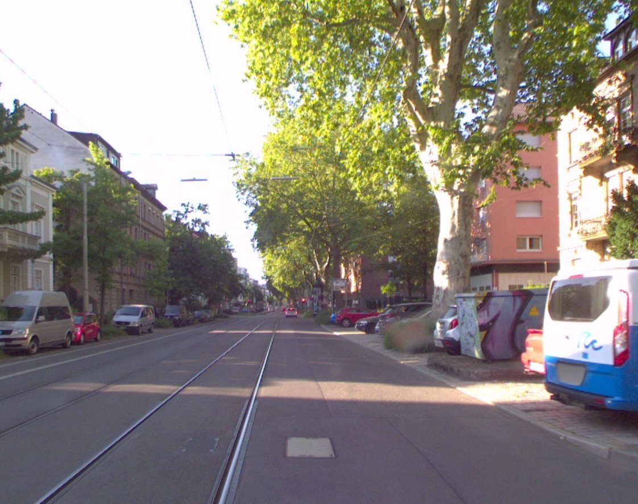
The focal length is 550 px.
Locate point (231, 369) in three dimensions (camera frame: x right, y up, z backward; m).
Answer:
(-2.23, -2.89, -13.42)

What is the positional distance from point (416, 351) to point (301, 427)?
36.2 ft

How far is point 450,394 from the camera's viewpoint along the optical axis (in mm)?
9851

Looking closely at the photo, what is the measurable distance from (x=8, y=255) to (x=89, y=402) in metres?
25.2

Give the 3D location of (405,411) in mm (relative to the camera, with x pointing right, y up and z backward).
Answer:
(1264, -2356, -8149)

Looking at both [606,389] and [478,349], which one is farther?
[478,349]

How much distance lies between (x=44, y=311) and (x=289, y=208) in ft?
93.1

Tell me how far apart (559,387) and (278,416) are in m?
3.81

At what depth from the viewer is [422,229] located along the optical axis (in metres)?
50.0

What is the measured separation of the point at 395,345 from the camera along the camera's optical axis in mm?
18759

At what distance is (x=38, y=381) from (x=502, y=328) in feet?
33.4

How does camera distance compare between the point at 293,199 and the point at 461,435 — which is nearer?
the point at 461,435

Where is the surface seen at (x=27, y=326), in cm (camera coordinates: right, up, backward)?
(-1061, -266, -1901)

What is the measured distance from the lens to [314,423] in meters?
7.18

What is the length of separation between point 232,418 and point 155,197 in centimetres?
6766

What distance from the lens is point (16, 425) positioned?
6932 millimetres

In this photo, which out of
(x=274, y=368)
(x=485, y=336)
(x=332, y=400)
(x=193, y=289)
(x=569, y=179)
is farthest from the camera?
(x=193, y=289)

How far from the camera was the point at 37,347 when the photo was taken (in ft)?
63.7

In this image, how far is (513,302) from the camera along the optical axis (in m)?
12.6

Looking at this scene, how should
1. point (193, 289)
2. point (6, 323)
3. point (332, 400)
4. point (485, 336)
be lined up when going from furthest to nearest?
point (193, 289), point (6, 323), point (485, 336), point (332, 400)

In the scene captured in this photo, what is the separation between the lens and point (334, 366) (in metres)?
14.2

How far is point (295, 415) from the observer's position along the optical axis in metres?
7.69

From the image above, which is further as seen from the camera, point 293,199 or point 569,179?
point 293,199
